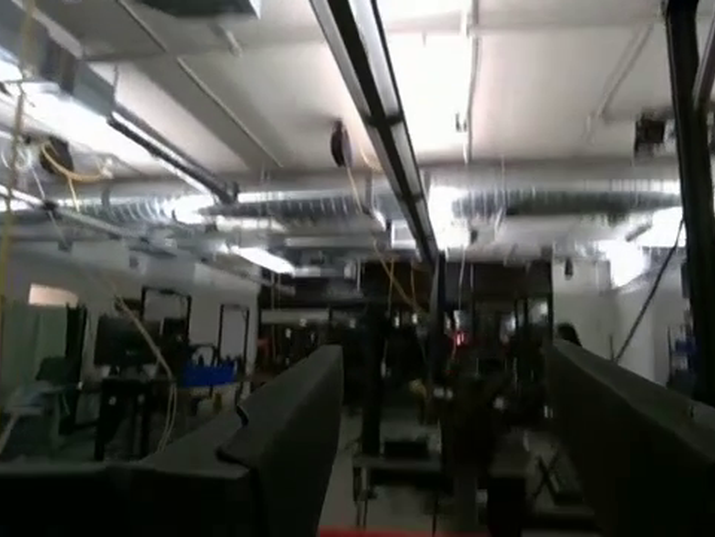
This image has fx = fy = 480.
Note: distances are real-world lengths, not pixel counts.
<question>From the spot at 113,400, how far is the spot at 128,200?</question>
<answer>181 centimetres.</answer>
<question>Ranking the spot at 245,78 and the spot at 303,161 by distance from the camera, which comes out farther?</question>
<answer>The spot at 303,161.</answer>
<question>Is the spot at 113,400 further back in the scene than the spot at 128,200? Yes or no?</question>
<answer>No.</answer>
